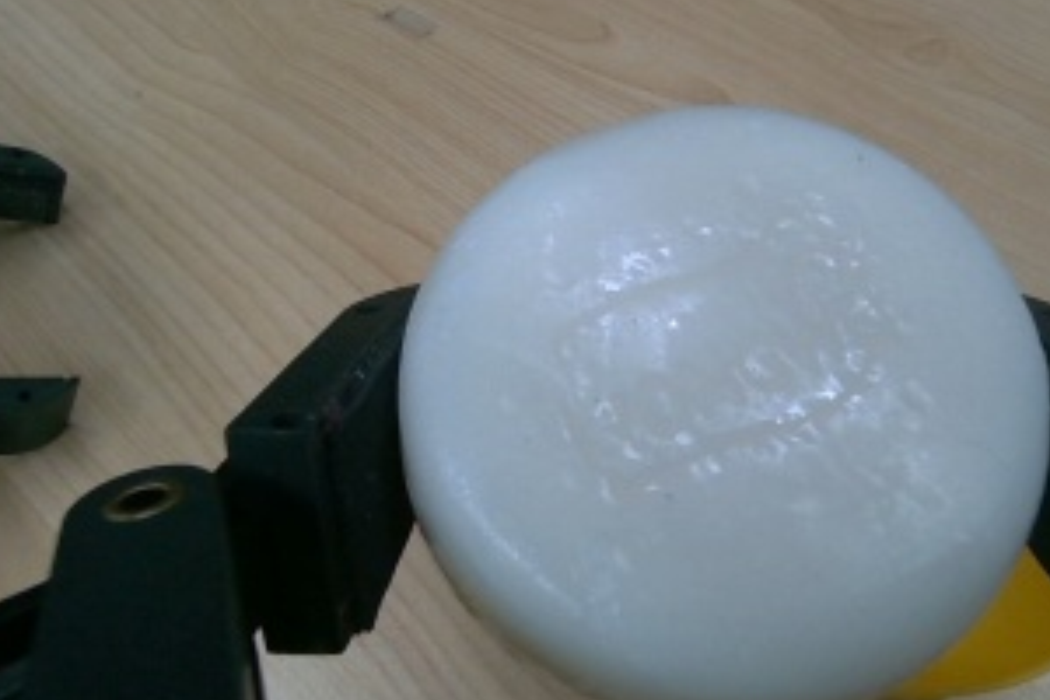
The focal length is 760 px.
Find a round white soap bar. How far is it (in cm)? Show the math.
Position in the image: (726, 386)
Edge pixels: (400, 416), (1048, 416)
Span in pixels = 1048 - 400 = 648 px
True span ≈ 6.3 cm
Depth = focal length · true span / span in pixels = 760 · 6.3 / 648 = 7.4 cm
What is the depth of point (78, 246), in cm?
22.6
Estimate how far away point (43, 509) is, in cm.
18.7
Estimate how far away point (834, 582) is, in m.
0.064
